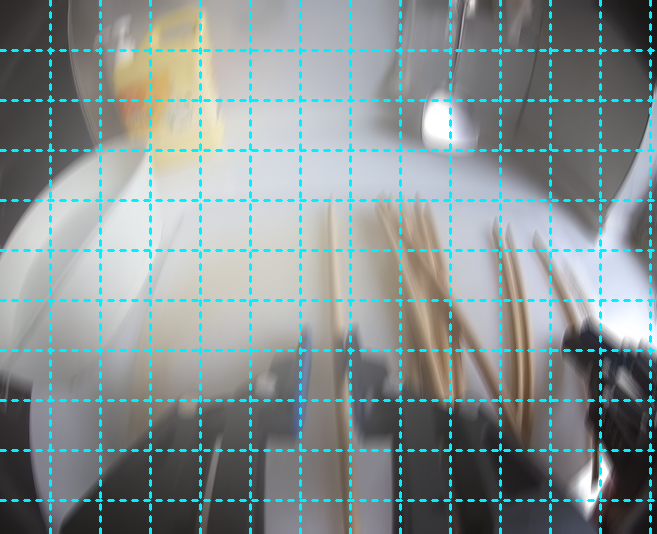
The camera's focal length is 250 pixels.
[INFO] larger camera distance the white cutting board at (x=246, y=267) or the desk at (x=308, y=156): the desk
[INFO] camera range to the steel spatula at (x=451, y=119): 10.8 inches
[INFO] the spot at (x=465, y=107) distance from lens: 10.4 inches
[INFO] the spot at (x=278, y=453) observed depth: 3.8 inches
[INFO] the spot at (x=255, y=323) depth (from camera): 5.4 inches
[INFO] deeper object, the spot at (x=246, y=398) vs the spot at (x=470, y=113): the spot at (x=470, y=113)
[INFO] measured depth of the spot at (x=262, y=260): 6.5 inches
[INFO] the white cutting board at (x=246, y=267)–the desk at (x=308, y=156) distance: 7.1 inches
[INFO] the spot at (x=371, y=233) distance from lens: 7.1 inches
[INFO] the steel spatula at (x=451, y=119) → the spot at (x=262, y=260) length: 12.6 inches
